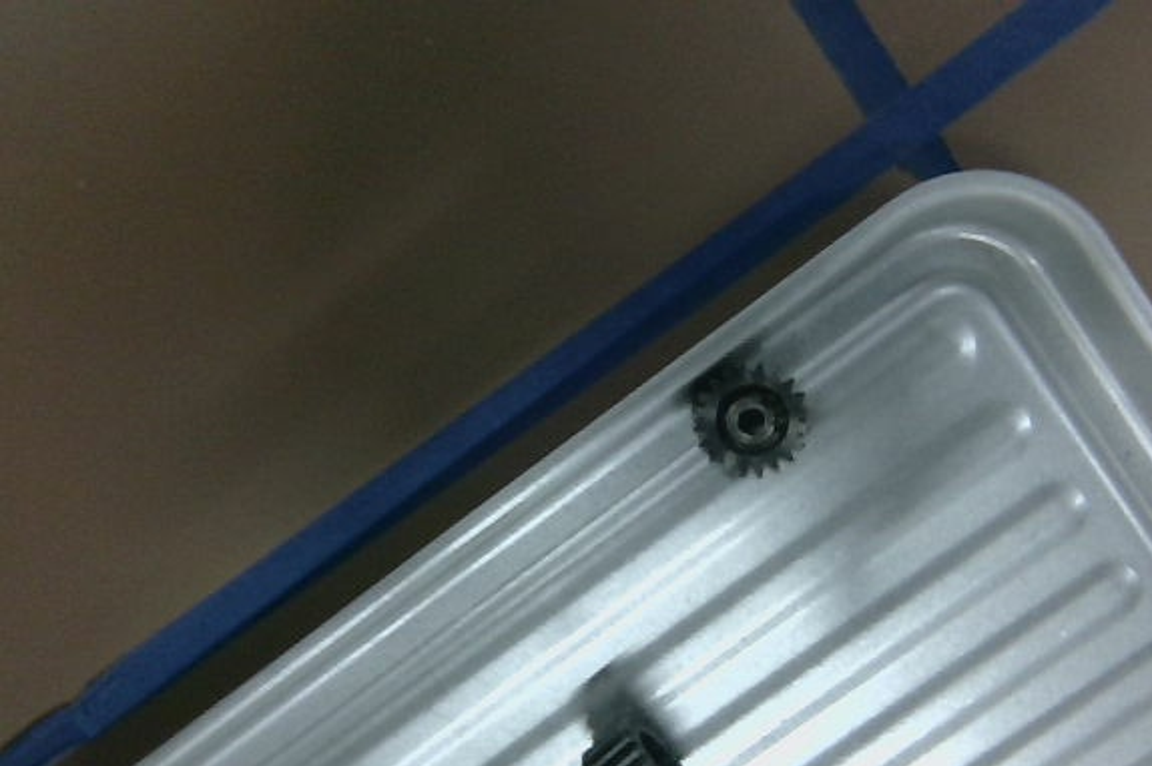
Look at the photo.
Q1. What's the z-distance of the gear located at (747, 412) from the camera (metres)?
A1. Depth: 0.17 metres.

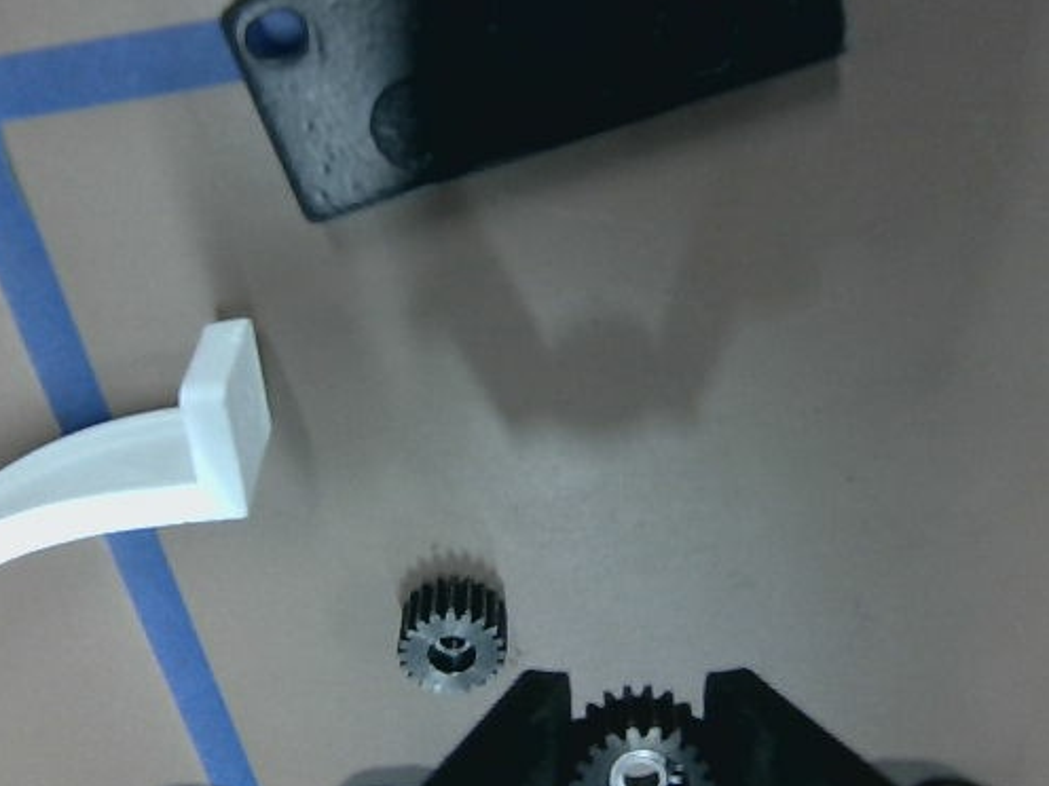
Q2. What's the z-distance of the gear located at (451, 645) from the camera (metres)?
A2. Depth: 0.20 metres.

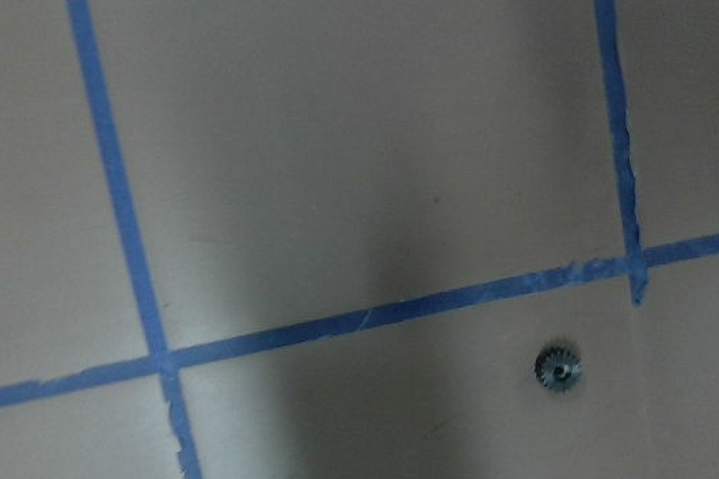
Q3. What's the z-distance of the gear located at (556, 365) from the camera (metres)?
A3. Depth: 0.32 metres.

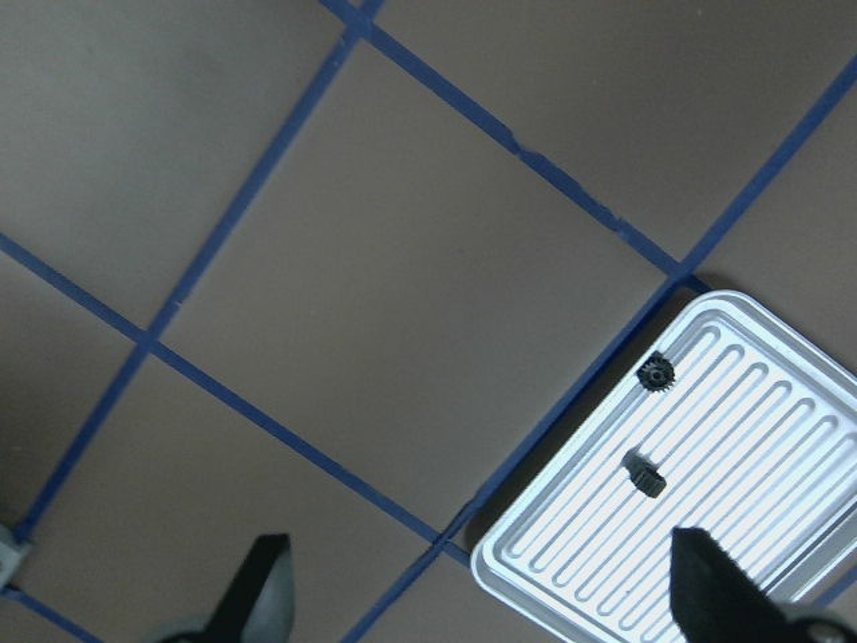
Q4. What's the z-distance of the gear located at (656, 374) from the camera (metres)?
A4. Depth: 0.38 metres.

